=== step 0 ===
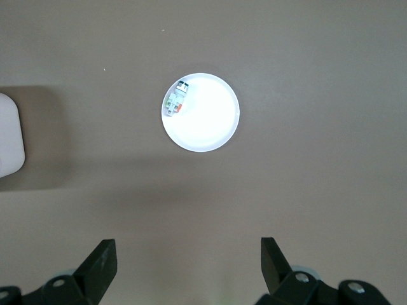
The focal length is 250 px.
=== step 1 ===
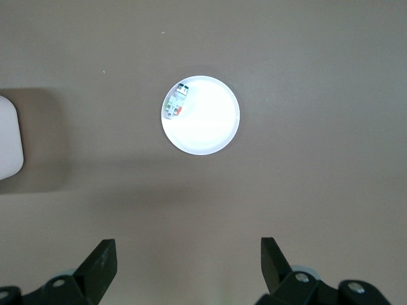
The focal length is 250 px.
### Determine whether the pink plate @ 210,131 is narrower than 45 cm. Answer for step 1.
yes

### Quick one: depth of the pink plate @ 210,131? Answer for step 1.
It's roughly 59.4 cm from the lens.

